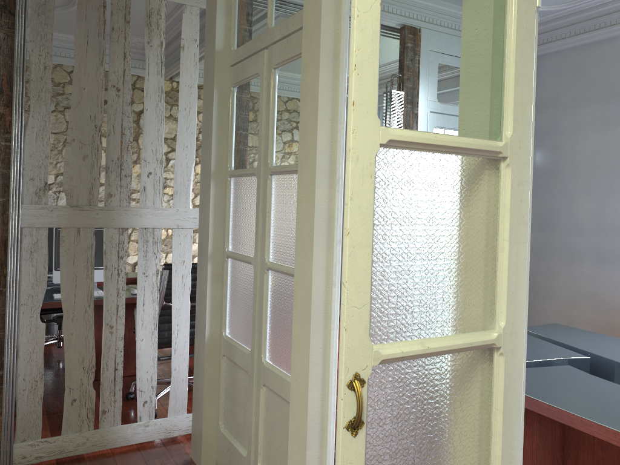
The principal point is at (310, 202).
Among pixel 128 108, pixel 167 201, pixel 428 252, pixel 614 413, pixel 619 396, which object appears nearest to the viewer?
pixel 428 252

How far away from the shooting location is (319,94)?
1.91m

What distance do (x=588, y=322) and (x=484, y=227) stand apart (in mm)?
3543

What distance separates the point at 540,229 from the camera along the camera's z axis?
4542 millimetres

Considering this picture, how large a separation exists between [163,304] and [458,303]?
9.03ft

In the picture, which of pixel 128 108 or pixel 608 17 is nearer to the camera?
pixel 128 108

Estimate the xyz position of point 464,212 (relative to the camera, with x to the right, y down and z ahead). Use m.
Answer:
(0.34, 0.02, 1.17)

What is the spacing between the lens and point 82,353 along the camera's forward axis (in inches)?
117

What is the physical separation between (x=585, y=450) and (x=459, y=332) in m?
1.96

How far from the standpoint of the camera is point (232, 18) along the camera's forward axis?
289 centimetres

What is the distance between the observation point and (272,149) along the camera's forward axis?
244cm

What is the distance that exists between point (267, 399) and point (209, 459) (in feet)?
2.54

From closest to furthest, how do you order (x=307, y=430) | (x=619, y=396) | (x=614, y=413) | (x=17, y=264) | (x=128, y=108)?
(x=307, y=430)
(x=614, y=413)
(x=619, y=396)
(x=17, y=264)
(x=128, y=108)

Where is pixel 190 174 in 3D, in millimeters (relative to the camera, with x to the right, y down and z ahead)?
(-724, -169, 3248)

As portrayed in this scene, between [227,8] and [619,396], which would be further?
[227,8]

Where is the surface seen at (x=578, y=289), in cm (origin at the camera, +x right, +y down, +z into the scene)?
(212, 69, 423)

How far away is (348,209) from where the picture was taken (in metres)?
1.00

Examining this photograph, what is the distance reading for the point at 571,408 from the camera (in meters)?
2.18

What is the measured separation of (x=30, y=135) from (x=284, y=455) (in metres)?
2.04

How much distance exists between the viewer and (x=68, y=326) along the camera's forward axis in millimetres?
2924

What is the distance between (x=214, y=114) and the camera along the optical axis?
287 cm

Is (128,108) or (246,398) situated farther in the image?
(128,108)

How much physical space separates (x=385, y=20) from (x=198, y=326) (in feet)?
7.60
